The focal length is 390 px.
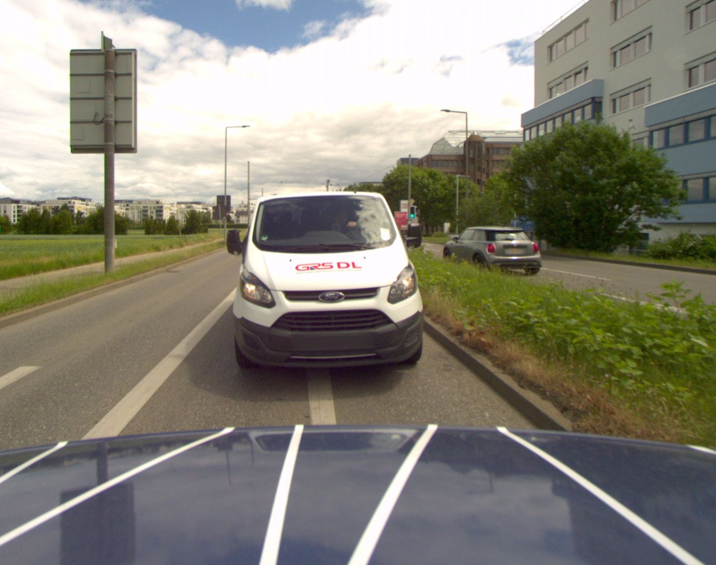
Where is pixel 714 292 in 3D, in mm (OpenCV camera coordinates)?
(7841, 122, 10333)

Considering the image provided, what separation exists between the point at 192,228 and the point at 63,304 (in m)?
63.2

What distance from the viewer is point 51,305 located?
712 cm

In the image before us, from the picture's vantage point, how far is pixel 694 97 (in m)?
25.9

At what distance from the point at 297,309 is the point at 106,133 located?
11822 mm

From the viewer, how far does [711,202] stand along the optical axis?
2605 cm

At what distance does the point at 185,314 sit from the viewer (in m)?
7.28

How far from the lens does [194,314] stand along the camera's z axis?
24.1ft

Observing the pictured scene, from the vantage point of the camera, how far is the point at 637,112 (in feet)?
101

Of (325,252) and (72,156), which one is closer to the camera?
(325,252)

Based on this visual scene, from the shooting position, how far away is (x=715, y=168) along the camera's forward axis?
25.4 metres

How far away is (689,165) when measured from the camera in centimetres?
2679

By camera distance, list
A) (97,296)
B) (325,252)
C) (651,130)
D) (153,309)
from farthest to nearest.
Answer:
1. (651,130)
2. (97,296)
3. (153,309)
4. (325,252)

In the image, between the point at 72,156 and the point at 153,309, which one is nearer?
the point at 153,309

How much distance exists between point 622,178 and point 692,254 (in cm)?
648

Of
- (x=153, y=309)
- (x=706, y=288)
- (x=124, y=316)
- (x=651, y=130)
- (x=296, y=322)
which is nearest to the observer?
(x=296, y=322)

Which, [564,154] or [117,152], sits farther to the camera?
[564,154]

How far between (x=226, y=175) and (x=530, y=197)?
2303 cm

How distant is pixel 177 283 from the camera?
36.4 ft

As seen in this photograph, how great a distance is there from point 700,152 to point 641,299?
23.4 m

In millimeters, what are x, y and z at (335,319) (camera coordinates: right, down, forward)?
(-229, 308, 3403)

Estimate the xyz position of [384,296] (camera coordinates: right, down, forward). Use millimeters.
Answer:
(195, 114, 3644)

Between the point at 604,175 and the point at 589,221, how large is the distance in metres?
2.01
